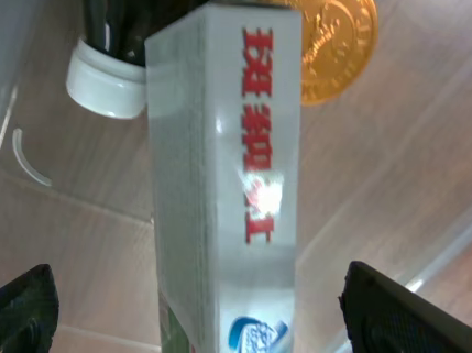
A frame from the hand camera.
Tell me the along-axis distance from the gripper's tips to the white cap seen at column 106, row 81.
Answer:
49 millimetres
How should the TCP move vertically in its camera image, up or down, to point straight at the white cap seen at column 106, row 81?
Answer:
up
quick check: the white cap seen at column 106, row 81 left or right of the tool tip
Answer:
left
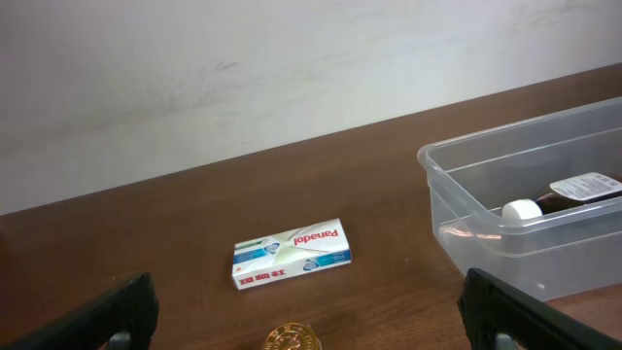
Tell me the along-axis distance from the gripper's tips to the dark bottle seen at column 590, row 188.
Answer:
195 millimetres
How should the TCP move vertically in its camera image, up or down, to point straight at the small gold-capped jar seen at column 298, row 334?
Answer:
down
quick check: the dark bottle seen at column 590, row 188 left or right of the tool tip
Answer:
right
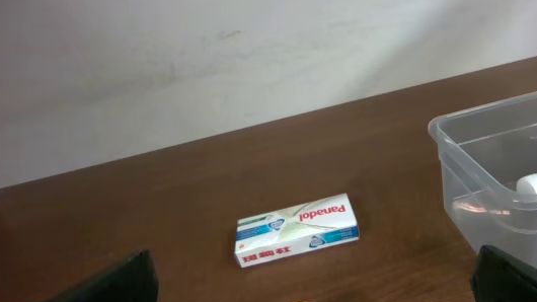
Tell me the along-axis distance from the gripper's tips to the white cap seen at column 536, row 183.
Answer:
172 millimetres
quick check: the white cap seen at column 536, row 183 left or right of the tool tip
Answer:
right
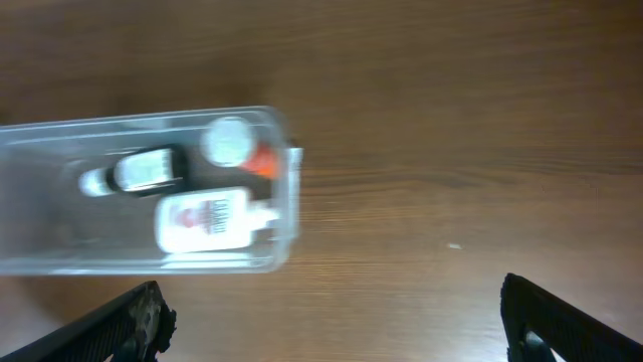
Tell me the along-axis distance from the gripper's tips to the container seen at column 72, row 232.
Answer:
254 millimetres
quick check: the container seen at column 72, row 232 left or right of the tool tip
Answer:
left
